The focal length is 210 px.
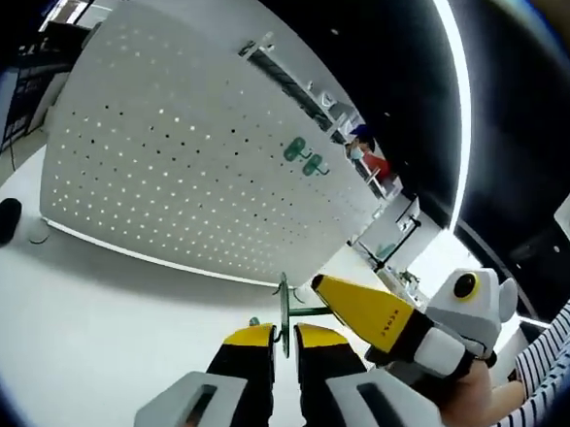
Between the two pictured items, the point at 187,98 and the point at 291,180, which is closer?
the point at 187,98

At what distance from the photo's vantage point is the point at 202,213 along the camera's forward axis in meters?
0.327

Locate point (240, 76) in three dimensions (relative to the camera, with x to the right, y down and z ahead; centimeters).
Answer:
(-5.8, -18.4, 22.5)

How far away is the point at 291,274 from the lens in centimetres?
56.2

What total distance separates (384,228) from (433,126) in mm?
3168

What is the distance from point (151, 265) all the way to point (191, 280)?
89mm

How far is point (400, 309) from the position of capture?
7.8 cm

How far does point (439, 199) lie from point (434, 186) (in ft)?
1.527

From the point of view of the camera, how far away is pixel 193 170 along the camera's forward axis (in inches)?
10.94

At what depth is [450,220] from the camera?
401.0cm

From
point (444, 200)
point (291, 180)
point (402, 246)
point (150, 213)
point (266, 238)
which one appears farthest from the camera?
point (402, 246)

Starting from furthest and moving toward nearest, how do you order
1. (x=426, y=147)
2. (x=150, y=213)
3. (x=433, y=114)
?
(x=426, y=147), (x=433, y=114), (x=150, y=213)

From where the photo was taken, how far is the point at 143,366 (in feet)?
0.545

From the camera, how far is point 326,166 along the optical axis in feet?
1.253

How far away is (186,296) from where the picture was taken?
1.082 feet

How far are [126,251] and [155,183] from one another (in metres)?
0.159

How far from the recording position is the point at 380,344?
74 millimetres

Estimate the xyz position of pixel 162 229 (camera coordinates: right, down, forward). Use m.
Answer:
(-0.209, 0.024, 0.307)

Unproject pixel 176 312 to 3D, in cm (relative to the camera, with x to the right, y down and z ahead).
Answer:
(-18.6, 16.5, 28.6)

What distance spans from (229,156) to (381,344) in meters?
0.291

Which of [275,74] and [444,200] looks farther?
[444,200]

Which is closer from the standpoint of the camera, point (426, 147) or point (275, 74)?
point (275, 74)

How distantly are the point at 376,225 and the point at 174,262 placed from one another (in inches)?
208.56
